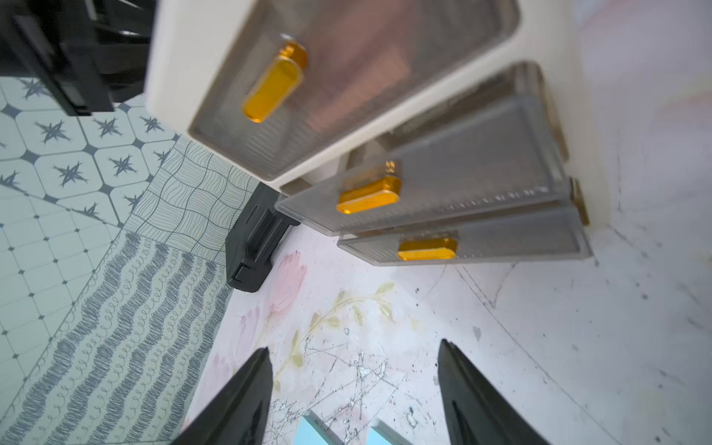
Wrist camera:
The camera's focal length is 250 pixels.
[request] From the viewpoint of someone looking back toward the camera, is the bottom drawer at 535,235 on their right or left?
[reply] left
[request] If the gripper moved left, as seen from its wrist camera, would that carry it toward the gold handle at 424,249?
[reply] no
